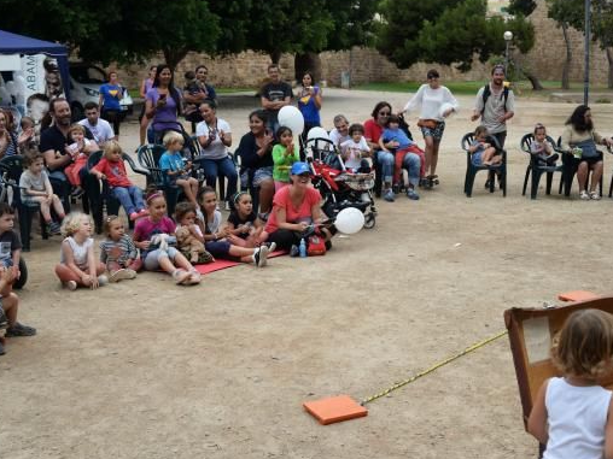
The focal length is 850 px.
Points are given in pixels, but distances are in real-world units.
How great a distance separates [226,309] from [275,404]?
1.93m

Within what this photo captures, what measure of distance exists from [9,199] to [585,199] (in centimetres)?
710

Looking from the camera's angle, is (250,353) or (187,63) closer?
(250,353)

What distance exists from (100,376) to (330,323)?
5.50ft

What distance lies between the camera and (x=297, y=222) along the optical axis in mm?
8342

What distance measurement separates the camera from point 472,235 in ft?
29.3

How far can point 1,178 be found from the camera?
8.82m

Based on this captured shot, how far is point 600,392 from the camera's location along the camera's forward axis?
2642mm

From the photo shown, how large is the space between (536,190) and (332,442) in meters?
7.78

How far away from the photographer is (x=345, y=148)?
10.3 m

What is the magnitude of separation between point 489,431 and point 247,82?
124ft

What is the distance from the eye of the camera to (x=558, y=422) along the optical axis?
268 cm

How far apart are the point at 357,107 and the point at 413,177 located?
16.2 metres

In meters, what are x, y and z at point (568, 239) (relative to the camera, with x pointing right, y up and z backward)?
(2.75, -0.10, -8.69)

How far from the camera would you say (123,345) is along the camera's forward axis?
5.76 m

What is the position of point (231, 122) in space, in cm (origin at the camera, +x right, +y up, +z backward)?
(-186, 267, -2143)

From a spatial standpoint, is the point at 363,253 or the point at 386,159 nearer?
the point at 363,253

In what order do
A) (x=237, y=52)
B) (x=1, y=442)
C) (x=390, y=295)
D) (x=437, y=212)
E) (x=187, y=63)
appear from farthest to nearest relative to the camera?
(x=187, y=63)
(x=237, y=52)
(x=437, y=212)
(x=390, y=295)
(x=1, y=442)

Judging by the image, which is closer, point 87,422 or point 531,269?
point 87,422

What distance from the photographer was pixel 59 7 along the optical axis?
64.9 feet

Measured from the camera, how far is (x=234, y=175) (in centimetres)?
1041

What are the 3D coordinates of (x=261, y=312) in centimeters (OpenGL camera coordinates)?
(-34, -63, -643)

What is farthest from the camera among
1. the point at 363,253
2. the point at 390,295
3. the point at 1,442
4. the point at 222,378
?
the point at 363,253
